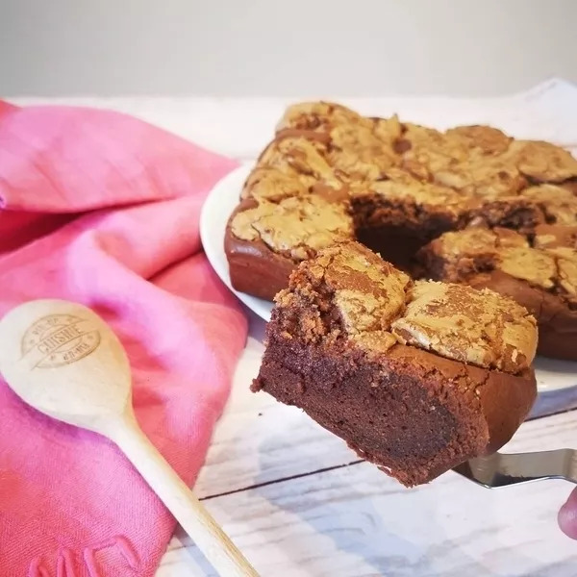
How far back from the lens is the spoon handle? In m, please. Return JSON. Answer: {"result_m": 0.366}
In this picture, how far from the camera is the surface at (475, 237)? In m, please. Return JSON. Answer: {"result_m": 0.446}
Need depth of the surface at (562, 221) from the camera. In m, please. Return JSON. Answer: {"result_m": 0.459}
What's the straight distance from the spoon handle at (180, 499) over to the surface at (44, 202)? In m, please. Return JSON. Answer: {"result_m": 0.178}
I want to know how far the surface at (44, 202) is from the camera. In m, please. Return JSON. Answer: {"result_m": 0.484}
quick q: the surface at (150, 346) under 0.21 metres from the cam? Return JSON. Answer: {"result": false}
